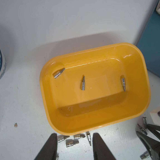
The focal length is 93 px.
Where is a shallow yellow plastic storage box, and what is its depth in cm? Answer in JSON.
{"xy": [102, 74], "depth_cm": 27.7}
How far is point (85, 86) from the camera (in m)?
0.271
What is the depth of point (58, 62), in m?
0.227
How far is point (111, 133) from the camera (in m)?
0.279
